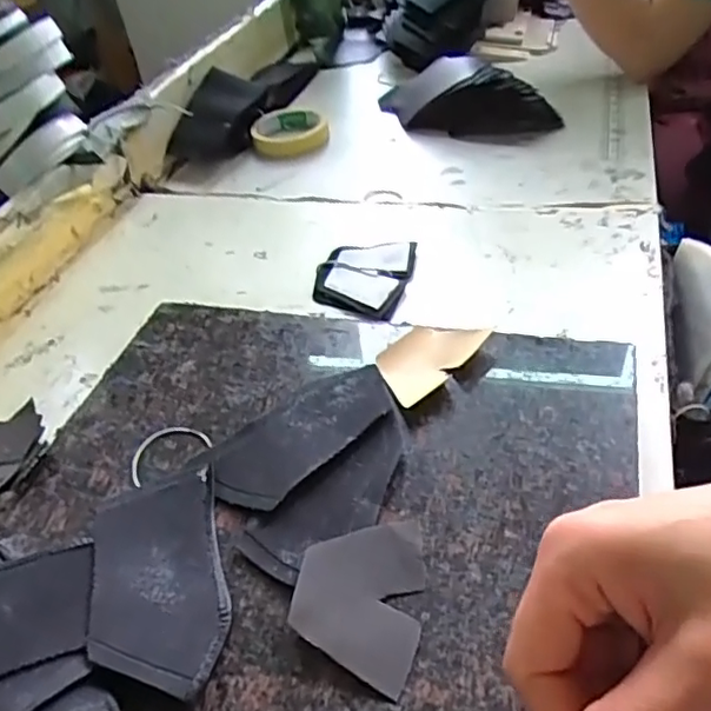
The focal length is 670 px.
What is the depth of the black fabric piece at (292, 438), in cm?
41.7
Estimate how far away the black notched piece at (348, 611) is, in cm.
33.3
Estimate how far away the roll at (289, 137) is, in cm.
82.7
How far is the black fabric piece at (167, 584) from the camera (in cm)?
34.7
